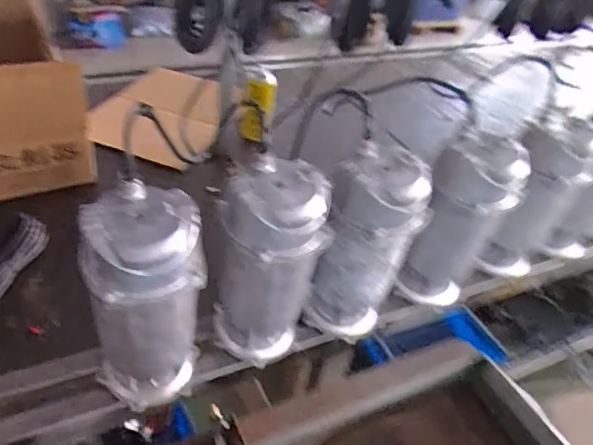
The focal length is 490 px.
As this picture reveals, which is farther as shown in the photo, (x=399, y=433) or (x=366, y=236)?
(x=399, y=433)

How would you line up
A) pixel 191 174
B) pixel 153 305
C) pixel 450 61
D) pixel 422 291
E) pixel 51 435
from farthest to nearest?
pixel 450 61, pixel 191 174, pixel 422 291, pixel 51 435, pixel 153 305

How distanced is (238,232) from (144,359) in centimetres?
20.2

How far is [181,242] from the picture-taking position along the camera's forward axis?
495mm

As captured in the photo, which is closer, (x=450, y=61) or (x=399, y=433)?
(x=399, y=433)

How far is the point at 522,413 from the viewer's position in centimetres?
77.0

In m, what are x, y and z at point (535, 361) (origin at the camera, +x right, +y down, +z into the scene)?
(0.781, 0.457, 1.671)

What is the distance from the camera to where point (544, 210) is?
89.2cm

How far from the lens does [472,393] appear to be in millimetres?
790

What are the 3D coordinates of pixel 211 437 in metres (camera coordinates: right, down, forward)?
(-0.109, 0.274, 0.614)

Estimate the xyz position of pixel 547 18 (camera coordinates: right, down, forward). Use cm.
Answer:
(55.0, -44.9, 111.9)

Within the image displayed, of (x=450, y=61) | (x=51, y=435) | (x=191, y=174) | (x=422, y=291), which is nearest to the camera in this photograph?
(x=51, y=435)

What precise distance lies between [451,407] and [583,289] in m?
1.585

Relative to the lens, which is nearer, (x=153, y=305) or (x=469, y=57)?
(x=153, y=305)

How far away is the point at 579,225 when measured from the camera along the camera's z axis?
100.0cm

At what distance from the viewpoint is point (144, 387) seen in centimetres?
66.0

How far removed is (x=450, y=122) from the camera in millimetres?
1279

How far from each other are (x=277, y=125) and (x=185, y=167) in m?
0.234

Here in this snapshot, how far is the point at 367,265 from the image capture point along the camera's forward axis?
0.697m

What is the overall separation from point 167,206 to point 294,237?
15.4cm

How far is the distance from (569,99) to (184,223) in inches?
45.72

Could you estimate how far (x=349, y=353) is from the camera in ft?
2.913

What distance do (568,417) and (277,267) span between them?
4.901ft
